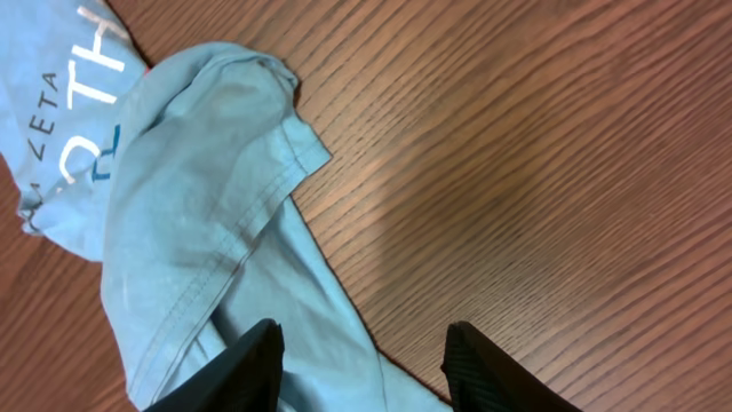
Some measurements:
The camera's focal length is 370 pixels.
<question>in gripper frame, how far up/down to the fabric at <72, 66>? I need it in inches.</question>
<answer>The TCP, moving up or down in the end effector's frame to center on the fabric at <72, 66>, needs to go 2.1 in up.</answer>
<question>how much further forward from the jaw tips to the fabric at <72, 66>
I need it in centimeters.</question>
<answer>Approx. 17.8 cm.</answer>
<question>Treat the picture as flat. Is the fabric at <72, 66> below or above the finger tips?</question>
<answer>The fabric at <72, 66> appears above the finger tips in the picture.</answer>
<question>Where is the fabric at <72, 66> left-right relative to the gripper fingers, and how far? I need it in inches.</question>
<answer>For the fabric at <72, 66>: 7.4 in to the left.</answer>
